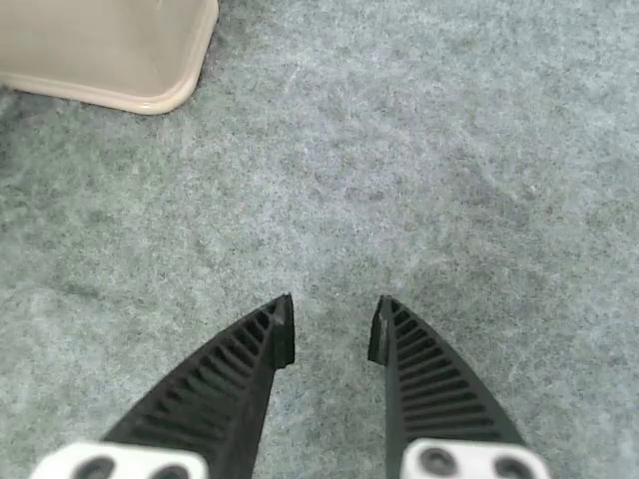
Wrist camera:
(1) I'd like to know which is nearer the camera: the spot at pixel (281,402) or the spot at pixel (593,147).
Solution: The spot at pixel (281,402).
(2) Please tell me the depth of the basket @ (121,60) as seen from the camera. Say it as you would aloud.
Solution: Seven inches.
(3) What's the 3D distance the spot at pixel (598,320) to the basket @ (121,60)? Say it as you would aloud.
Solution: Eight inches.
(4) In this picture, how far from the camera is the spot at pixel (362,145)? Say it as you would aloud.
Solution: Seven inches.
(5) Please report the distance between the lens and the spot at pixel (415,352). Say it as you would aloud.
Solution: Four inches.
